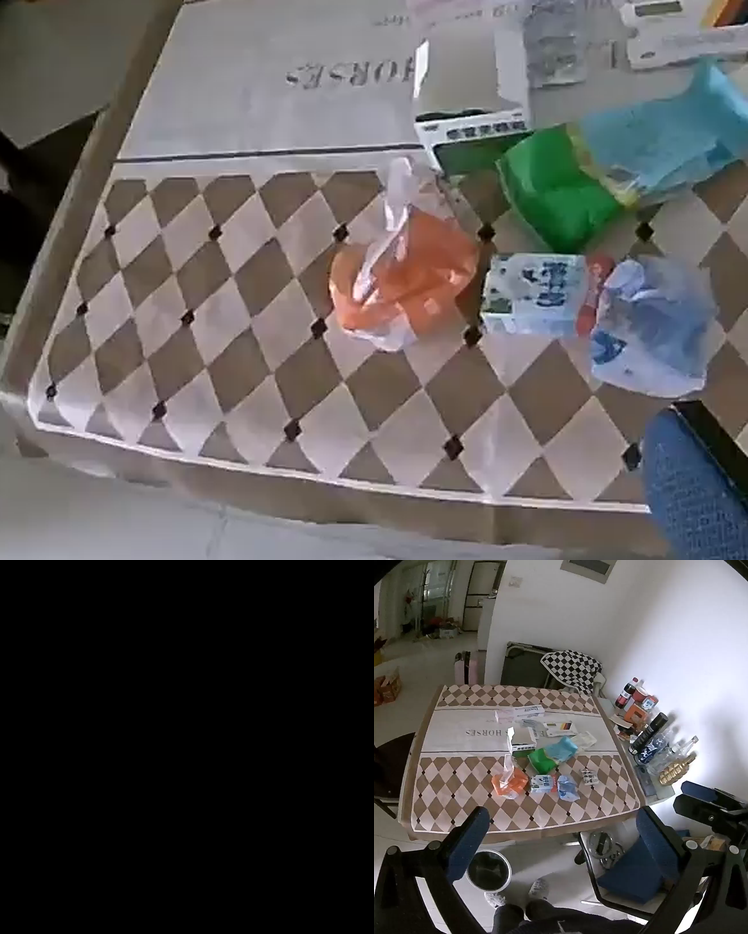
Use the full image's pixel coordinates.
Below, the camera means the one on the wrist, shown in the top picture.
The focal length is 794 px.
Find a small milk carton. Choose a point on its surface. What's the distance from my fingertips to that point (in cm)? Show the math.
Where the fingertips would meet: pixel (315, 394), depth ≈ 12.9 cm
Small milk carton: pixel (533, 294), depth ≈ 50.1 cm
Forward = object depth - fingertip depth = 50.1 - 12.9 = 37.2 cm
Right of the fingertips ≈ 14.5 cm
Down from the fingertips ≈ 4.1 cm
Total distance = √(forward² + right² + down²) = √(37.2² + 14.5² + 4.1²) = 40.1 cm
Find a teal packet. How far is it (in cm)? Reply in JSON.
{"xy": [671, 129], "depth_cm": 53.0}
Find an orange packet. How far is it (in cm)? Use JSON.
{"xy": [407, 282], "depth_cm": 53.5}
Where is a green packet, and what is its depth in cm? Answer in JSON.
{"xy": [559, 183], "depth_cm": 53.6}
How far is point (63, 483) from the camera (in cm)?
141.1
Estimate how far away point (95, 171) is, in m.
0.748
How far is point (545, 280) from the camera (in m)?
0.503
